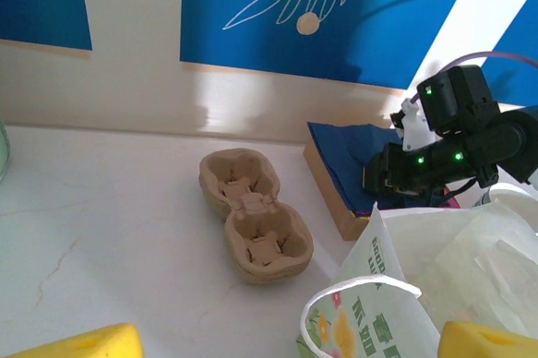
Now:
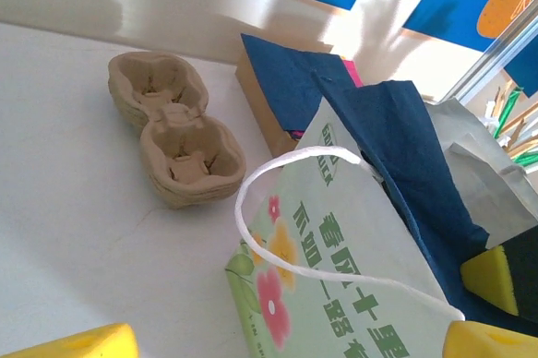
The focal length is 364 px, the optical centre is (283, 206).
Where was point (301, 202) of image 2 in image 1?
[358, 297]
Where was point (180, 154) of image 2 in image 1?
[256, 236]
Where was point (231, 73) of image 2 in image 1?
[299, 153]
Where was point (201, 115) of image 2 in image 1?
[274, 201]
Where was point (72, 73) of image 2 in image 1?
[171, 168]
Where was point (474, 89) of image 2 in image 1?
out of view
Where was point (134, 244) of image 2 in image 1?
[218, 317]
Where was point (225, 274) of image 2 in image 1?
[296, 346]
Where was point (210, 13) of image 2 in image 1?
[281, 105]
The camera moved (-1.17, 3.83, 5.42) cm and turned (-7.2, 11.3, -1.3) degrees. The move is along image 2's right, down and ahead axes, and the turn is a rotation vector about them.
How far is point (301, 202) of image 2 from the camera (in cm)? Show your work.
Same point in image 1: (358, 297)
Lens distortion: small
With the camera's turn undone = (358, 297) rotated by (7.2, -11.3, 1.3) degrees = (283, 249)
Shift in y = 249 − 202 = 47 px
Pixels from centre = 249 − 206 = 43 px
Depth = (focal length × move down − pixels from centre × move ahead) / shift = (364 × 3.83 − 43 × 5.42) / 47 = (1394.12 − 233.06) / 47 = 1161.06 / 47 = 24.7 cm
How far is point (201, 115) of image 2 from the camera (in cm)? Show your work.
Same point in image 1: (274, 201)
Lens distortion: small
With the camera's turn undone = (274, 201) rotated by (7.2, -11.3, 1.3) degrees = (201, 153)
Shift in y = 153 − 115 = 38 px
Pixels from centre = 153 − 206 = -53 px
Depth = (focal length × move down − pixels from centre × move ahead) / shift = (364 × 3.83 − (-53) × 5.42) / 38 = (1394.12 − (-287.26)) / 38 = 1681.38 / 38 = 44.2 cm
